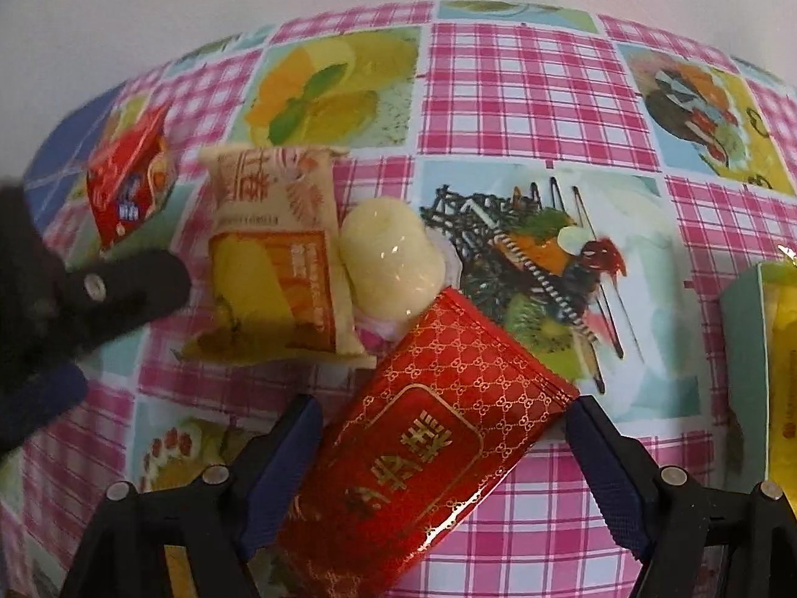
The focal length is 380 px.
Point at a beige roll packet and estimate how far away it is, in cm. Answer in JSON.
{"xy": [275, 257], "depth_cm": 10.9}
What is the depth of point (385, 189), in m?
0.157
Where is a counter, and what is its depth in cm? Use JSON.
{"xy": [532, 92], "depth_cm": 17.6}
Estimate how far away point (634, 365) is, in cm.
12.2
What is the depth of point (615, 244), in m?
0.142
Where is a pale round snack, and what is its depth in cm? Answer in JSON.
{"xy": [389, 257], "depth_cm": 10.9}
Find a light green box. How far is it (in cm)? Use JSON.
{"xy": [746, 349], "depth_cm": 10.1}
